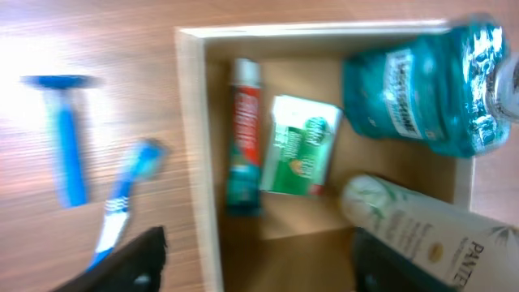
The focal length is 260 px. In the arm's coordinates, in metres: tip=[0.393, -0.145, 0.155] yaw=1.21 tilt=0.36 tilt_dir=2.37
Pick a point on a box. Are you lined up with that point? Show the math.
Box: pixel (280, 251)
Going straight down, the gripper lands at: (235, 162)
Error right in the image ≈ 0.044 m
Error up in the image ≈ -0.090 m
Image right, in the arm's axes = (cos(yaw), sin(yaw)) = (cos(1.21), sin(1.21)) = (0.353, 0.936)
Image up, in the arm's axes = (-sin(yaw), cos(yaw)) = (-0.936, 0.353)
Move = error right * image right + error up * image up = 0.044 * (0.353, 0.936) + (-0.090) * (-0.936, 0.353) = (0.100, 0.009) m
Target = tip + move = (0.393, -0.145) + (0.100, 0.009) = (0.493, -0.136) m
Length of the move = sqrt(0.100^2 + 0.009^2) = 0.100 m
Lined up (within 0.02 m)? 0.100 >= 0.02, so no
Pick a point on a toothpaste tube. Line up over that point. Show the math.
Toothpaste tube: pixel (244, 175)
Going straight down, the gripper lands at: (235, 162)
Error right in the image ≈ 0.008 m
Error up in the image ≈ -0.013 m
Image right, in the arm's axes = (cos(yaw), sin(yaw)) = (cos(1.21), sin(1.21)) = (0.353, 0.936)
Image up, in the arm's axes = (-sin(yaw), cos(yaw)) = (-0.936, 0.353)
Move = error right * image right + error up * image up = 0.008 * (0.353, 0.936) + (-0.013) * (-0.936, 0.353) = (0.015, 0.003) m
Target = tip + move = (0.393, -0.145) + (0.015, 0.003) = (0.408, -0.142) m
Length of the move = sqrt(0.015^2 + 0.003^2) = 0.015 m
Lined up before the move (within 0.02 m)? 0.015 < 0.02, so yes
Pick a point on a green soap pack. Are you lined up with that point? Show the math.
Green soap pack: pixel (305, 118)
Going straight down, the gripper lands at: (235, 162)
Error right in the image ≈ 0.061 m
Error up in the image ≈ 0.040 m
Image right, in the arm's axes = (cos(yaw), sin(yaw)) = (cos(1.21), sin(1.21)) = (0.353, 0.936)
Image up, in the arm's axes = (-sin(yaw), cos(yaw)) = (-0.936, 0.353)
Move = error right * image right + error up * image up = 0.061 * (0.353, 0.936) + 0.040 * (-0.936, 0.353) = (-0.016, 0.071) m
Target = tip + move = (0.393, -0.145) + (-0.016, 0.071) = (0.377, -0.074) m
Length of the move = sqrt((-0.016)^2 + 0.071^2) = 0.073 m
Lined up (within 0.02 m)? 0.073 >= 0.02, so no
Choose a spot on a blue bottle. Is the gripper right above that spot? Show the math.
Blue bottle: pixel (431, 88)
Going straight down, the gripper lands at: (235, 162)
Error right in the image ≈ 0.110 m
Error up in the image ≈ 0.061 m
Image right, in the arm's axes = (cos(yaw), sin(yaw)) = (cos(1.21), sin(1.21)) = (0.353, 0.936)
Image up, in the arm's axes = (-sin(yaw), cos(yaw)) = (-0.936, 0.353)
Move = error right * image right + error up * image up = 0.110 * (0.353, 0.936) + 0.061 * (-0.936, 0.353) = (-0.018, 0.124) m
Target = tip + move = (0.393, -0.145) + (-0.018, 0.124) = (0.375, -0.021) m
Length of the move = sqrt((-0.018)^2 + 0.124^2) = 0.125 m
Lined up (within 0.02 m)? 0.125 >= 0.02, so no
